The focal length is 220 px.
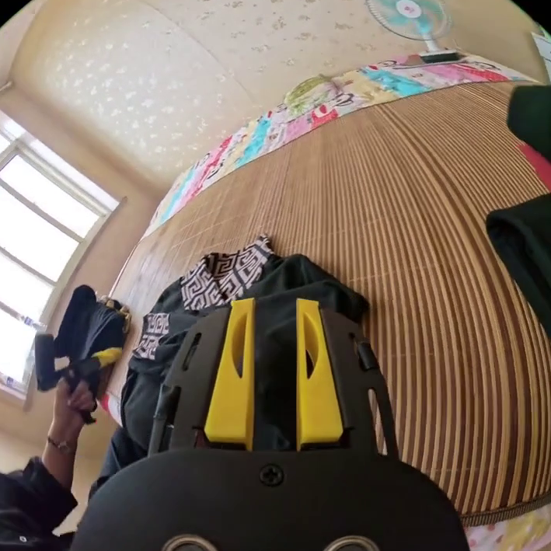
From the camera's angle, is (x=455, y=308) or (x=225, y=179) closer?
(x=455, y=308)

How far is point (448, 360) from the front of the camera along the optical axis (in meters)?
0.203

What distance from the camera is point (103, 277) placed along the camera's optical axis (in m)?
1.865

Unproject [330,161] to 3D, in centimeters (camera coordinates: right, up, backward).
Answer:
(16.6, 34.6, -60.6)

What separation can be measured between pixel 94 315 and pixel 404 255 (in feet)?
3.857

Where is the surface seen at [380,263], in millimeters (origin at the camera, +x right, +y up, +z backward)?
(171, 24, -336)

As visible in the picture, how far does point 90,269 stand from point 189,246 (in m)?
1.832

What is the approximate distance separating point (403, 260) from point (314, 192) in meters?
0.322

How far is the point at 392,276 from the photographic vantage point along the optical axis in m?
0.312

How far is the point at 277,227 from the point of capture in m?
0.551

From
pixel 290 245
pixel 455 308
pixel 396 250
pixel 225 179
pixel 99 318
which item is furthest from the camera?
pixel 225 179

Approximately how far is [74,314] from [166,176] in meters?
2.060

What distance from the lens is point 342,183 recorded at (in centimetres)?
51.1

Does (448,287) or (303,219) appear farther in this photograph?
(303,219)

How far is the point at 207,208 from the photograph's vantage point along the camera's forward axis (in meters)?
0.948

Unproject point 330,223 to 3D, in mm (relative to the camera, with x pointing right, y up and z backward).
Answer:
(117, 112, -452)

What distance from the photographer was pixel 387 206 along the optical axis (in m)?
0.392

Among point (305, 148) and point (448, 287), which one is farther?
point (305, 148)

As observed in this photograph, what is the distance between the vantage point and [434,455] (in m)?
0.147

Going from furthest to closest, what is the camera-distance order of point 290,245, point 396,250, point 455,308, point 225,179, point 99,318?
1. point 225,179
2. point 99,318
3. point 290,245
4. point 396,250
5. point 455,308

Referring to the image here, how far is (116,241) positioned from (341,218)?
2511 mm

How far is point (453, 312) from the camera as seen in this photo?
230 mm

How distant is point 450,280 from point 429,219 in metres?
0.126
